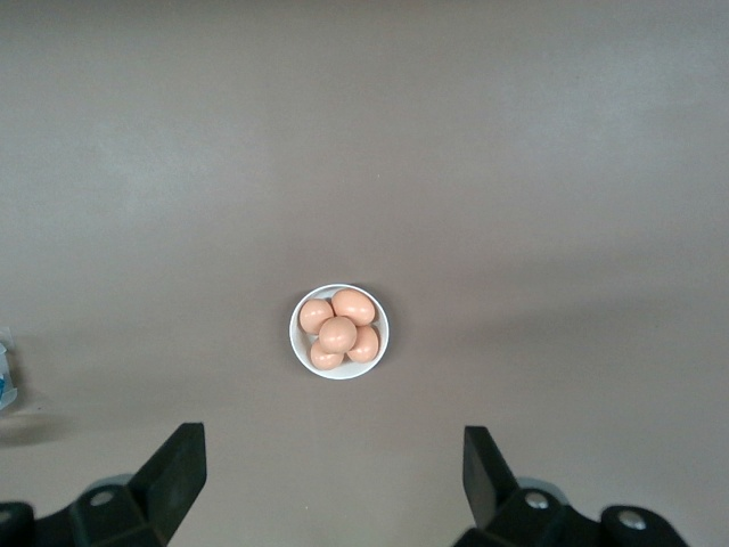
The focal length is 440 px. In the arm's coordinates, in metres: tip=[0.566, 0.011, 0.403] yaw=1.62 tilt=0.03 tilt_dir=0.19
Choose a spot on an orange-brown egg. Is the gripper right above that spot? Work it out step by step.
Orange-brown egg: pixel (366, 348)
Spot straight below the gripper: (354, 275)
Offset right in the image ~ 0.013 m
Offset up in the image ~ -0.077 m
Image right, in the arm's axes = (cos(yaw), sin(yaw)) = (cos(1.62), sin(1.62)) = (-0.049, 0.999)
Image up, in the arm's axes = (-sin(yaw), cos(yaw)) = (-0.999, -0.049)
Move = offset right * image right + offset up * image up = 0.013 * (-0.049, 0.999) + (-0.077) * (-0.999, -0.049) = (0.076, 0.017) m
Target = tip + move = (0.566, 0.011) + (0.076, 0.017) = (0.642, 0.028) m
Length of the move = sqrt(0.076**2 + 0.017**2) = 0.078 m
Lined up (within 0.02 m)? 0.078 >= 0.02, so no
